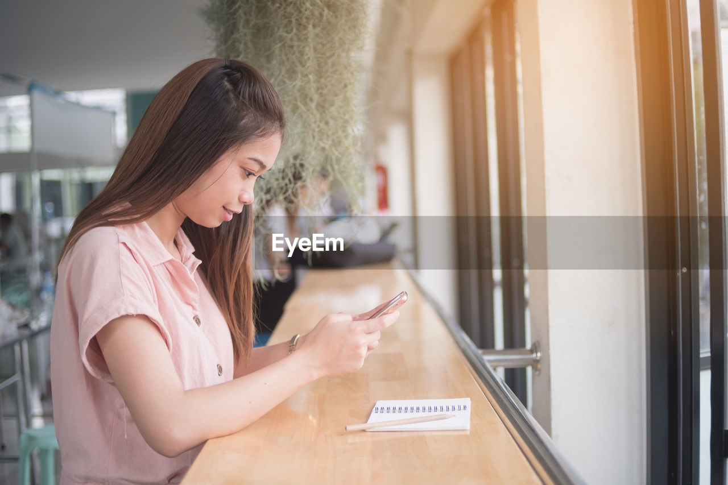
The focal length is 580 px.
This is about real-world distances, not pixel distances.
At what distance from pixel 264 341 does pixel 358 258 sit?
0.76m

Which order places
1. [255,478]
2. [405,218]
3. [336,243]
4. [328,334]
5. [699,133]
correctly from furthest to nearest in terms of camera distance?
[405,218] → [336,243] → [699,133] → [328,334] → [255,478]

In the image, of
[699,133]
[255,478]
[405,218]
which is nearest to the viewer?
[255,478]

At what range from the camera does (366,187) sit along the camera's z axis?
7.02 ft

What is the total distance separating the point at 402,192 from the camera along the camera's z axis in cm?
711

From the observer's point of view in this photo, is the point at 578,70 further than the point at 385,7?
No

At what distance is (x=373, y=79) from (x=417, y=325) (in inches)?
183

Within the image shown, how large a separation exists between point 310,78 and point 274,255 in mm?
602

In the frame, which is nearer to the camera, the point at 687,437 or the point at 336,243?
the point at 687,437

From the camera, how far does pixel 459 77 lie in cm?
362

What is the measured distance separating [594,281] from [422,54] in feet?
8.39

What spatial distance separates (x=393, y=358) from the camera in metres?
1.49

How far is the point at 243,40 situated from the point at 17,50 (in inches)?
56.3

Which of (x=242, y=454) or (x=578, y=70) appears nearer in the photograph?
(x=242, y=454)

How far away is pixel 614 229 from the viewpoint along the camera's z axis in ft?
4.93

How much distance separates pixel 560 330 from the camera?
1.53 meters

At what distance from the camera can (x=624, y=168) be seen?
1.50 m

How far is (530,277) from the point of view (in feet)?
5.48

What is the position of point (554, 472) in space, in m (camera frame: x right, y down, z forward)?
(0.26, 0.32, 0.81)

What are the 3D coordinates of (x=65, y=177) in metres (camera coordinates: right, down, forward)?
(-1.89, -0.41, 3.67)

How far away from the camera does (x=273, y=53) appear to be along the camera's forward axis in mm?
1721

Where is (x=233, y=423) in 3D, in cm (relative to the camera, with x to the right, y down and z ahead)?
(-21, 29, 93)

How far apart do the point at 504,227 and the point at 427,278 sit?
125 cm
